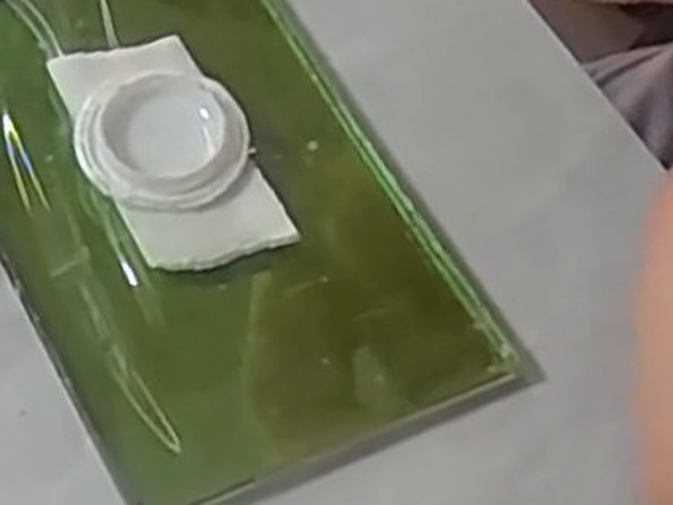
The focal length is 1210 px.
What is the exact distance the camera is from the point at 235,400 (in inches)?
7.34

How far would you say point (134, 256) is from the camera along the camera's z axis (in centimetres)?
19.3

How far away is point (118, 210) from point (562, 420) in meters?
0.077

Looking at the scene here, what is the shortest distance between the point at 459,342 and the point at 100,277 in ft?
0.189

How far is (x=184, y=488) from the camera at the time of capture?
0.591 feet

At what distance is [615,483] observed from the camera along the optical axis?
0.640 ft

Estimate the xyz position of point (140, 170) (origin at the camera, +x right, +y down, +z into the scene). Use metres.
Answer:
(-0.032, -0.013, 0.195)

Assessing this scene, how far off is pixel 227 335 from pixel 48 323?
1.11 inches

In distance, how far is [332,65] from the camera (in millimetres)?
224

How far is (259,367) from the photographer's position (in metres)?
0.189

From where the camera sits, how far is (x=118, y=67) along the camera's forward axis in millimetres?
208

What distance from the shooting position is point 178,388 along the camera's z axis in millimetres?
186

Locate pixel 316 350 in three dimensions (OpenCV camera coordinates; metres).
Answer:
(-0.003, 0.015, 0.191)

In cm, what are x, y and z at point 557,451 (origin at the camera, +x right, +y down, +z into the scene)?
(3.3, 3.0, 19.7)

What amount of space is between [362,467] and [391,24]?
85 mm

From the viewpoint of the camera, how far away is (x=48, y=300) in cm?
18.8

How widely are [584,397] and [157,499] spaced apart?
70 millimetres

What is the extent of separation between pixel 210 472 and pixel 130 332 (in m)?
0.025
